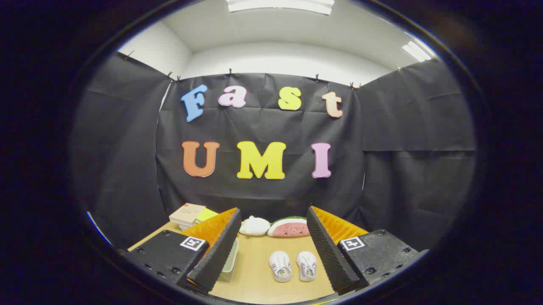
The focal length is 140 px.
> What's the distance to the watermelon-slice cushion seen at x=290, y=227 from the camera position?
66.4 centimetres
> Can you tell how far the spot at pixel x=241, y=166 is from the camera?
90.8 centimetres
> I want to know how far the white plush toy seen at x=255, y=225 is from the camera.
66.2 centimetres
> How far does the white plush toy seen at x=255, y=225 sit from the spot at pixel x=241, y=166?
45.5 centimetres
> how far away is the spot at pixel x=377, y=148 from the camera in this shot
83.9 centimetres
> Compute the depth of the spot at pixel x=270, y=229 in camera coordinates.
68.2 centimetres
> For this image, determine the depth of the spot at pixel x=339, y=97.
96.6 centimetres
